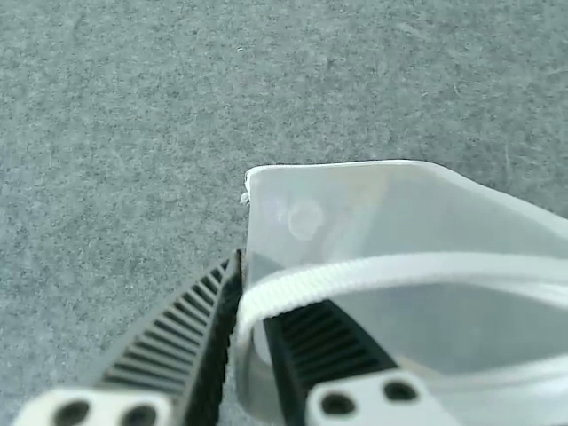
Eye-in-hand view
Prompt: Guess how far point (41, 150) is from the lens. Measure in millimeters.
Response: 313

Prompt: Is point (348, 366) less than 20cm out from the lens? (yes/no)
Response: yes

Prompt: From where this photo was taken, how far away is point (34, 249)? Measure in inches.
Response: 11.4

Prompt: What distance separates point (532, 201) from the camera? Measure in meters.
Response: 0.262

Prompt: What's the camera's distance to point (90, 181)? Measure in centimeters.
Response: 30.1

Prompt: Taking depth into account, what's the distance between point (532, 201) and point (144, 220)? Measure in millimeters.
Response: 264

